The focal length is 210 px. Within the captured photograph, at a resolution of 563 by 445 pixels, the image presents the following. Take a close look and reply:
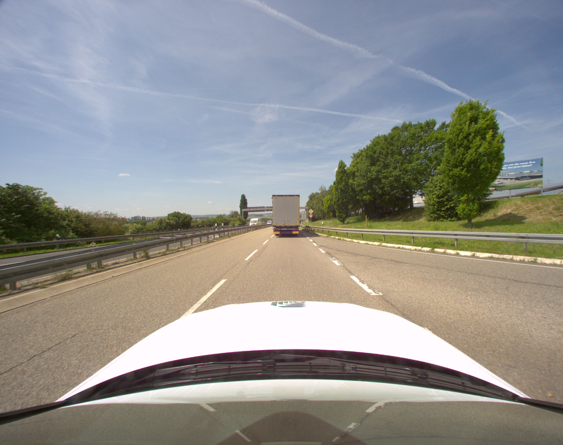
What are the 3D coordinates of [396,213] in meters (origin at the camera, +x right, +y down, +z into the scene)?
(15.72, -1.15, 29.71)

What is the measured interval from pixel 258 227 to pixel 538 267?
111ft

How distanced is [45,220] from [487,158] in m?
34.6

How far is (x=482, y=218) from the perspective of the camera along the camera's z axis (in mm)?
16474

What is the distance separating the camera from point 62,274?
5410 millimetres

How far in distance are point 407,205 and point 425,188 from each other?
5063 millimetres

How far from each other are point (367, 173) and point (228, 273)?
86.5 feet

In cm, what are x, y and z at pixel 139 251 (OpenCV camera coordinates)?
(-561, 114, 811)

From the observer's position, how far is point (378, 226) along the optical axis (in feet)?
74.0

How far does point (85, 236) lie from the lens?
2163cm

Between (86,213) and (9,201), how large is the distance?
7235 mm

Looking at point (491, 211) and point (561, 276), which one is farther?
point (491, 211)

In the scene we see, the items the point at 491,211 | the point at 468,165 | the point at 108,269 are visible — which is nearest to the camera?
the point at 108,269

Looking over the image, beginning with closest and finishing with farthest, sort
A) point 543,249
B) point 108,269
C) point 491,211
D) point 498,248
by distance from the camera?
1. point 108,269
2. point 543,249
3. point 498,248
4. point 491,211

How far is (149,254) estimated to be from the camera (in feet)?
29.0

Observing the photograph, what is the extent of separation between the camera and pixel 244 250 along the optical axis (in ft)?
36.7

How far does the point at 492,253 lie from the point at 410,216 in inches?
811

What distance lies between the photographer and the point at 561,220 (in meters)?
11.7

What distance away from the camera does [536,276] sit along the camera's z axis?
208 inches

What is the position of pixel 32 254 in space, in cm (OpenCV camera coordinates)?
(-1760, 231, 1465)

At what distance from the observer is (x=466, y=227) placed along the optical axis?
1335 cm

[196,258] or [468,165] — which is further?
[468,165]
